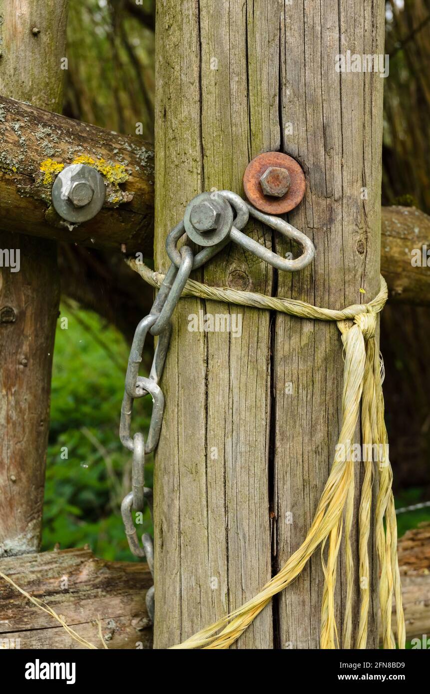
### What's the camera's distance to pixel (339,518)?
68.5 centimetres

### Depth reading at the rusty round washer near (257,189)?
67.0 centimetres

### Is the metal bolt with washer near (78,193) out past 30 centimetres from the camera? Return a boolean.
true

